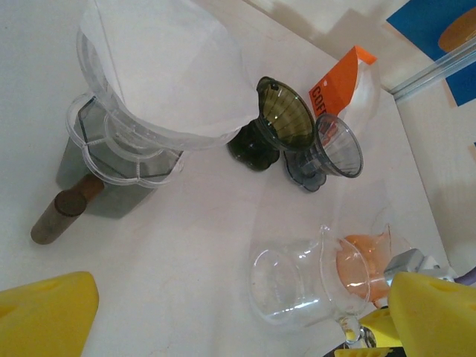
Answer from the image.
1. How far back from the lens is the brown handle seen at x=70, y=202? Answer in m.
Roughly 0.186 meters from the viewpoint.
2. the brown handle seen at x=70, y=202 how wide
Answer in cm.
The brown handle seen at x=70, y=202: about 1.8 centimeters.
